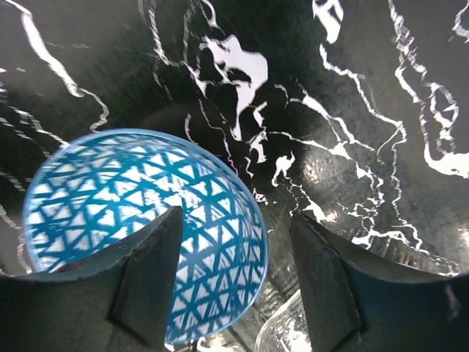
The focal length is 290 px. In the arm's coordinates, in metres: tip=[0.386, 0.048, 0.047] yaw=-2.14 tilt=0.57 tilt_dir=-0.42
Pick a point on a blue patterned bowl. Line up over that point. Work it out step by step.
Blue patterned bowl: pixel (106, 185)
Where the gripper would land: (237, 203)
Offset right in the image ~ -0.076 m
Offset up in the image ~ 0.011 m
Image right, in the arm's axes = (cos(yaw), sin(yaw)) = (cos(-2.14), sin(-2.14)) = (-0.539, -0.842)
Image up, in the arm's axes = (-sin(yaw), cos(yaw)) = (0.842, -0.539)
Move = offset right * image right + offset up * image up = -0.076 * (-0.539, -0.842) + 0.011 * (0.842, -0.539) = (0.050, 0.058) m
Target = tip + move = (0.386, 0.048) + (0.050, 0.058) = (0.436, 0.106) m
Distance to move = sqrt(0.050**2 + 0.058**2) = 0.077 m
Lined up already (within 0.02 m)? 0.077 >= 0.02, so no
